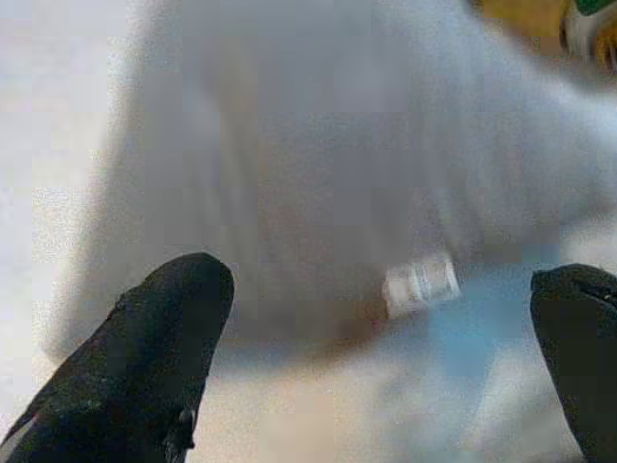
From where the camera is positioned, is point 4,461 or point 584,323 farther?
point 584,323

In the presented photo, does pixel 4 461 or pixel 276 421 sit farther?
pixel 276 421

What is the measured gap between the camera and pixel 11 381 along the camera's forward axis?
304 millimetres

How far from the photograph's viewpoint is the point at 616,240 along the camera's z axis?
10.35 inches

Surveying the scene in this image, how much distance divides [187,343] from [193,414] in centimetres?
1.3

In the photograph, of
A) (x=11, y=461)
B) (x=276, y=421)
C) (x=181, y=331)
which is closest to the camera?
(x=11, y=461)

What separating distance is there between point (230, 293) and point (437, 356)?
201mm

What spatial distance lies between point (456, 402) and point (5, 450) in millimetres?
260

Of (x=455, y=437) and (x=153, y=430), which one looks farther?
(x=455, y=437)

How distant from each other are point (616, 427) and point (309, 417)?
0.715ft

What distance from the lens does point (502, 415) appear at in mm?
278

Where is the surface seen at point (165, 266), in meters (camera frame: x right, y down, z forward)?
(-0.027, 0.007, 0.091)

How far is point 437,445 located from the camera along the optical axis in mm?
276

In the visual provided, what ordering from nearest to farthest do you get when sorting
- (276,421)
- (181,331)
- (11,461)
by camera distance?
(11,461) < (181,331) < (276,421)

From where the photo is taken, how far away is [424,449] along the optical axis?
27.5 cm

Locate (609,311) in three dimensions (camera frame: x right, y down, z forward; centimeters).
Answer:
(4.9, 1.3, 7.5)

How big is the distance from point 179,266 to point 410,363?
21.1 centimetres

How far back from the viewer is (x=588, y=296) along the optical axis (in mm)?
81

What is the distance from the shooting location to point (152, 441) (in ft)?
0.224

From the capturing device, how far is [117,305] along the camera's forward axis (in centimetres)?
8.2

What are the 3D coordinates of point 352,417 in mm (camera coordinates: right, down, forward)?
(25, 106, 269)

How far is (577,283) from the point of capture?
0.086 metres

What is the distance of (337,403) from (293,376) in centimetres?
2.9
